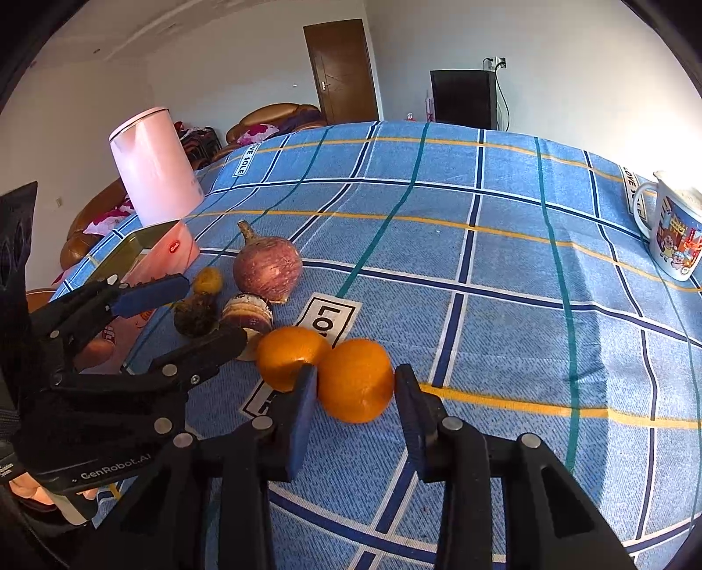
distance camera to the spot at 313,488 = 10cm
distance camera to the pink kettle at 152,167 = 31cm
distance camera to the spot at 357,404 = 11cm
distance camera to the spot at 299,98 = 317cm
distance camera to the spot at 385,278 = 19cm
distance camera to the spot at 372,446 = 12cm
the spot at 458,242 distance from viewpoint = 21cm
